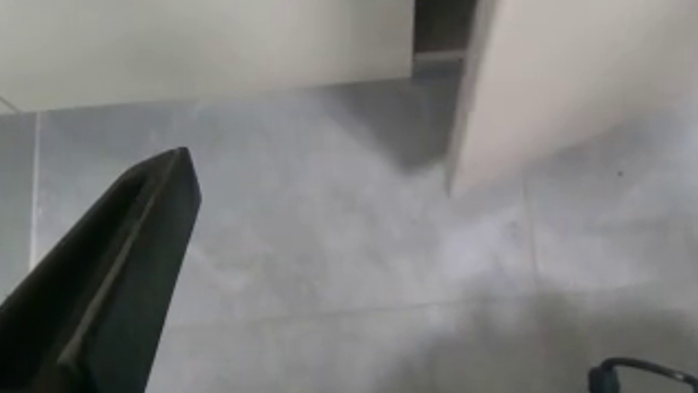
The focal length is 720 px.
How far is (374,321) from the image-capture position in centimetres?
76.5

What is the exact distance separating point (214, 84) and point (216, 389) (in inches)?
12.38

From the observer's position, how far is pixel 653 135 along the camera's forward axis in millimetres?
796

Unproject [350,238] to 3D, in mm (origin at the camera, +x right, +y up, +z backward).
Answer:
(3, -45, -790)

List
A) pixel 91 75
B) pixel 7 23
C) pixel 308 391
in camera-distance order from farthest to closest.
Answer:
1. pixel 308 391
2. pixel 91 75
3. pixel 7 23

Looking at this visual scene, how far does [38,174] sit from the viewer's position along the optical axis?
823 millimetres

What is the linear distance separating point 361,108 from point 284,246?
180 mm

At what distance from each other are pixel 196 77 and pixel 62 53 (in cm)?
11.6

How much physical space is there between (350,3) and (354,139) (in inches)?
10.49

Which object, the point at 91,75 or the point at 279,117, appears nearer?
the point at 91,75

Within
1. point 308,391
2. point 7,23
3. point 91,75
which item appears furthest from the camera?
point 308,391

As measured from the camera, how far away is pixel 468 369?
744mm

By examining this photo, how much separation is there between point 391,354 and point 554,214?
236mm

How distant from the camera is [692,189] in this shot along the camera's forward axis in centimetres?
77.6

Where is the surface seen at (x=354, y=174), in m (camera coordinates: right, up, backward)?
(0.008, 0.025, -0.807)

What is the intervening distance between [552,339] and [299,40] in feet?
1.326

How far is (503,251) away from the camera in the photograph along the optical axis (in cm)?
77.4

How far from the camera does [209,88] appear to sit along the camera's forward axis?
0.704m

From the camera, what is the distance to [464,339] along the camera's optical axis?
75.2 centimetres

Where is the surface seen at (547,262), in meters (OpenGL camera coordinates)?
(0.218, -0.072, -0.766)

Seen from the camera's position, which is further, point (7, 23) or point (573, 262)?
point (573, 262)

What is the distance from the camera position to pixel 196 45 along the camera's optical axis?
61.9 centimetres
